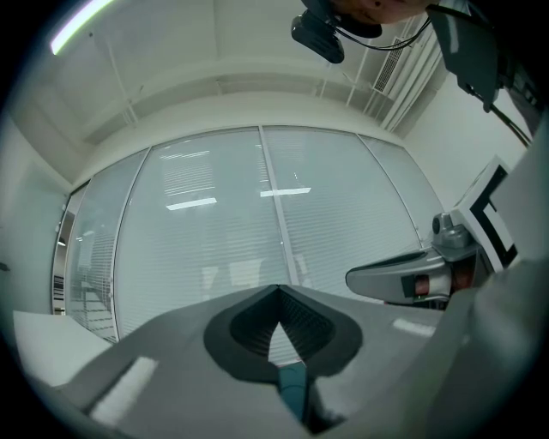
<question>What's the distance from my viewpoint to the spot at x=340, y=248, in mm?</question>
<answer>605 mm</answer>
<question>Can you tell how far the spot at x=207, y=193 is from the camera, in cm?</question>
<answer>66.8 cm</answer>
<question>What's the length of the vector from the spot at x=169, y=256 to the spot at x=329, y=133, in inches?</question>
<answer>60.3 in</answer>
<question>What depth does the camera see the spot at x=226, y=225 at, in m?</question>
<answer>0.606 m</answer>
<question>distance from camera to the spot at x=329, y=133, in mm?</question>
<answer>1046 mm</answer>
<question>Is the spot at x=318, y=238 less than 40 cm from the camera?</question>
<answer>no</answer>
